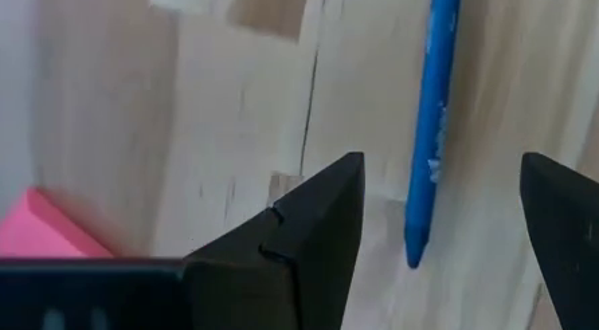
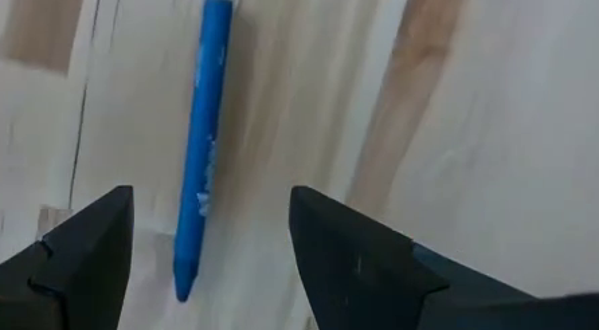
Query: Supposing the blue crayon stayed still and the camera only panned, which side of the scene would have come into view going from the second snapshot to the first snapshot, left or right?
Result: left
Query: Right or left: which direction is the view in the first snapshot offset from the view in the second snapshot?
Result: left
